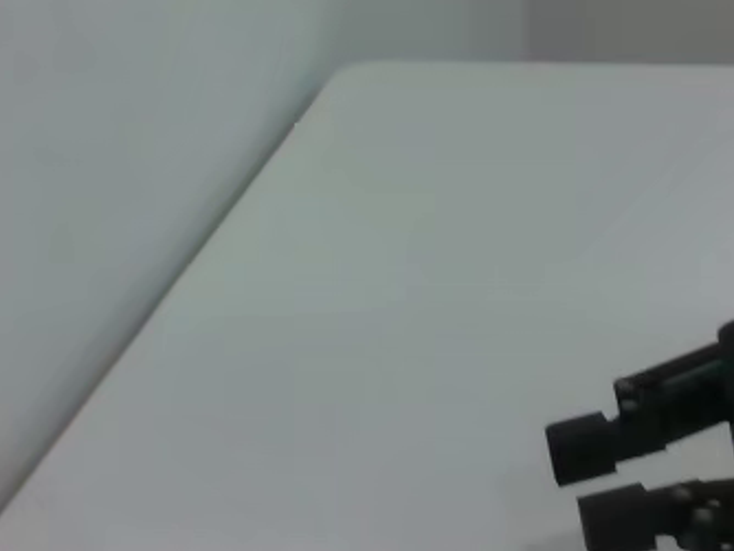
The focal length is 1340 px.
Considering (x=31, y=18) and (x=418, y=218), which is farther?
(x=418, y=218)

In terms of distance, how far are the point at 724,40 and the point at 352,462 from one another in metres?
0.62

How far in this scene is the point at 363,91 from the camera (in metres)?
0.78

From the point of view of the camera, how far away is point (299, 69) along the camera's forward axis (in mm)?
727

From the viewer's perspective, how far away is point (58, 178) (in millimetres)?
520

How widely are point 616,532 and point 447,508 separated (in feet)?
0.41

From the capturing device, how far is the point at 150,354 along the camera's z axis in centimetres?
57.9

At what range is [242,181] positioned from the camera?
2.254ft

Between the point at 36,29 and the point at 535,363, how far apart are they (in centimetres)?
23.9

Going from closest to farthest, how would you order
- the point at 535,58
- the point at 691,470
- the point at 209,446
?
1. the point at 691,470
2. the point at 209,446
3. the point at 535,58

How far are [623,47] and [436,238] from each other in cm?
46.1

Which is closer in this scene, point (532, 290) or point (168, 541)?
point (168, 541)

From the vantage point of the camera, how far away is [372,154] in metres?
0.71

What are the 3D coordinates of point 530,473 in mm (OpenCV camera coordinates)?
(60, 73, 502)

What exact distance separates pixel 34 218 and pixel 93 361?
0.279ft

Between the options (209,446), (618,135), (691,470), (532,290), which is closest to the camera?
(691,470)

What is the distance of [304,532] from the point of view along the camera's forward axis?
0.48 metres

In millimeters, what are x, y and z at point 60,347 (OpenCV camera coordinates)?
(-125, 30, 543)

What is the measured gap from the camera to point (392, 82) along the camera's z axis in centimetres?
78.7

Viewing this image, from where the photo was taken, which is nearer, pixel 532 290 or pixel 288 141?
pixel 532 290

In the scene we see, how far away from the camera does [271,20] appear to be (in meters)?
0.68

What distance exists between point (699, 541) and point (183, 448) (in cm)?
22.8

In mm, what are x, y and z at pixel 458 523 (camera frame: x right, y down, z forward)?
(32, 88, 483)
